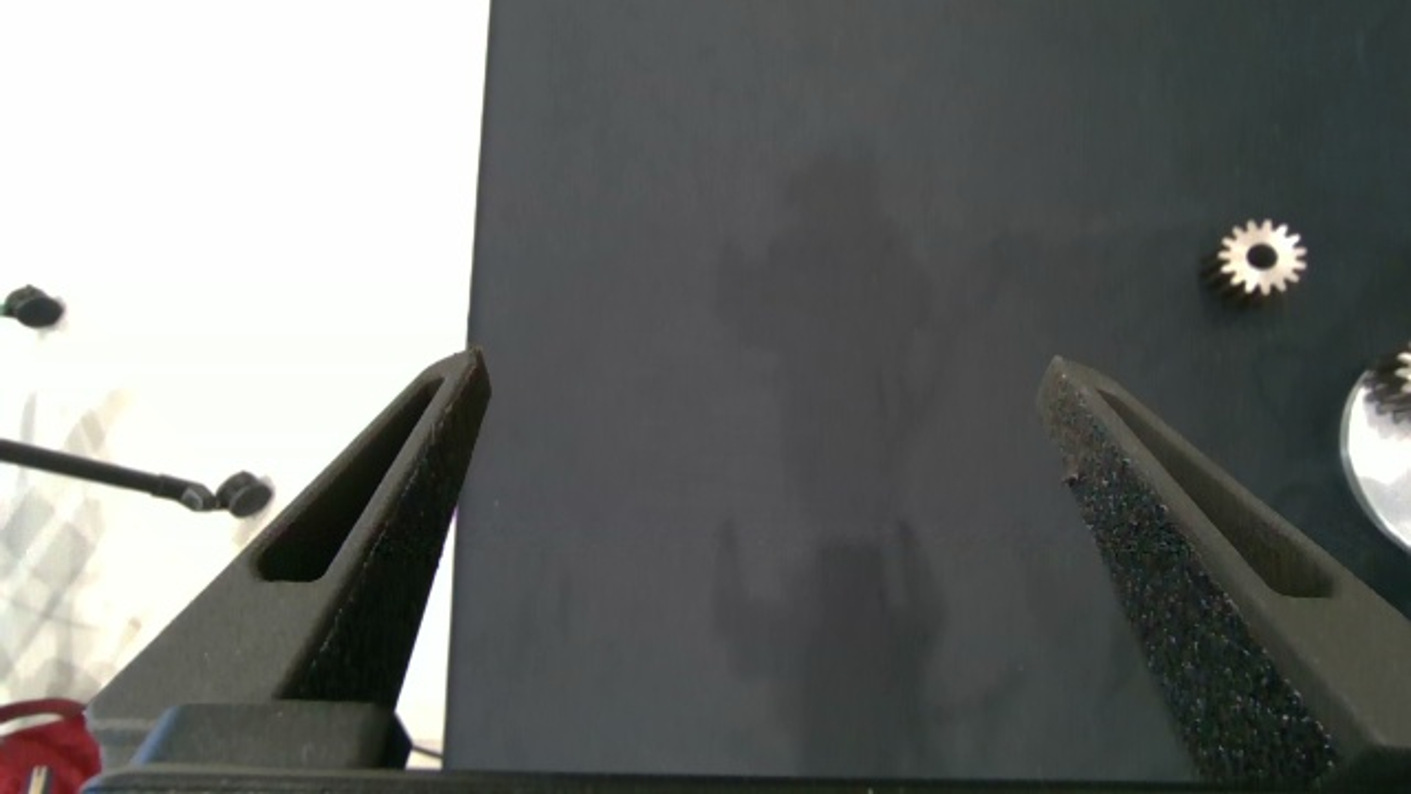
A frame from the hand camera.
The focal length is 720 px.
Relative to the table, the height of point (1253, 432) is 0.0cm.
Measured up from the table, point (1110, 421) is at 33.7cm.
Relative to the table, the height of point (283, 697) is 39.1cm.
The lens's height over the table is 45.0cm.
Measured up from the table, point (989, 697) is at 0.0cm.
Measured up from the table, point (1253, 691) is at 36.2cm.
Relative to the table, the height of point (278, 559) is 38.1cm.
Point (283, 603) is 38.5cm above the table.
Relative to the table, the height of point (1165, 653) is 34.6cm.
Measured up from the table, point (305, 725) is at 39.3cm.
